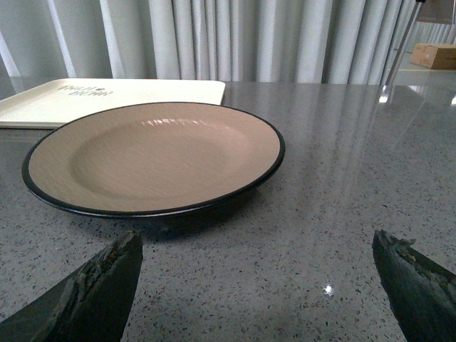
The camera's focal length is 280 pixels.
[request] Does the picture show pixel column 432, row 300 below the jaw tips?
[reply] yes
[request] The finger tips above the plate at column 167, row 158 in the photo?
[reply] no
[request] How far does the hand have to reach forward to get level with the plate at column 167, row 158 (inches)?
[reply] 7.3 in
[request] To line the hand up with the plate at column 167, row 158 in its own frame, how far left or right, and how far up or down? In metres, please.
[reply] 0.071 m to the left, then 0.062 m down
